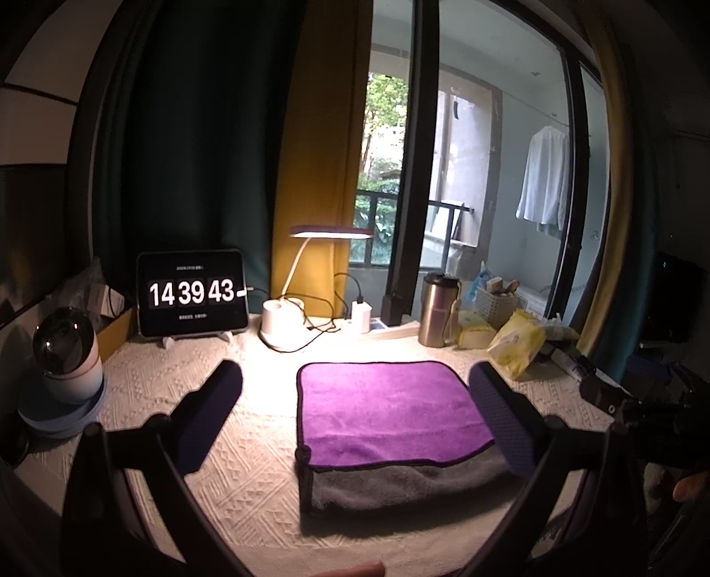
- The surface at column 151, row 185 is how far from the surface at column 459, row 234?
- 2.594 m.
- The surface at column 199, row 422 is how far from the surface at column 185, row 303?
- 0.517 m.
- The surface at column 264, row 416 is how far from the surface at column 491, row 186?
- 2.551 m.
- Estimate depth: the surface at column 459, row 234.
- 2.542 m.
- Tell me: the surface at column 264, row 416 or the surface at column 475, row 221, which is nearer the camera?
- The surface at column 264, row 416.
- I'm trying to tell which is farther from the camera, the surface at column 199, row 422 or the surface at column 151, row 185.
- The surface at column 151, row 185.
